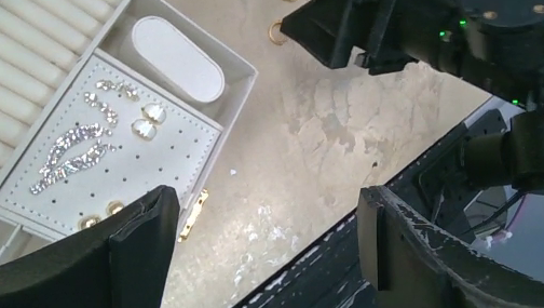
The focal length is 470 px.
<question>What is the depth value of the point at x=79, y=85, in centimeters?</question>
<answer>28.3 centimeters</answer>
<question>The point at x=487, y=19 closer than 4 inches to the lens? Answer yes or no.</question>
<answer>No</answer>
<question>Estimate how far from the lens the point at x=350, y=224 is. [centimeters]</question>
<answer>46.8 centimeters</answer>
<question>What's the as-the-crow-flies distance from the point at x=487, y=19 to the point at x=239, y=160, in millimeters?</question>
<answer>253 millimeters</answer>
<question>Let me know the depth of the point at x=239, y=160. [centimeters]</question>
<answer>41.7 centimeters</answer>
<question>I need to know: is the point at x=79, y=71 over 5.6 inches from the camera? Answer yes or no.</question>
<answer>Yes</answer>
